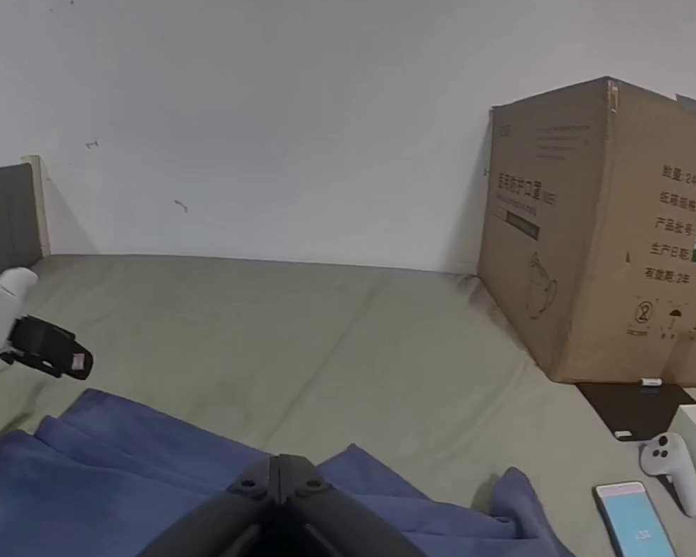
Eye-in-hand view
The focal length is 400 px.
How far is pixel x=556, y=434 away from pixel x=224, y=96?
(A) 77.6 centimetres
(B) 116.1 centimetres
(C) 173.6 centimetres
B
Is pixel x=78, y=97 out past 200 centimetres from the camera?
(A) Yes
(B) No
B
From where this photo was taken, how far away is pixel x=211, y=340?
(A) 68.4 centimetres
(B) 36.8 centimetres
A
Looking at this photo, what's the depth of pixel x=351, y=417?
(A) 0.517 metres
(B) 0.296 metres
A
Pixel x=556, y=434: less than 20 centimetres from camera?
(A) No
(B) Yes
A
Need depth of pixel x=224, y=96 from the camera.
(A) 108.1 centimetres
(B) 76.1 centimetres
A
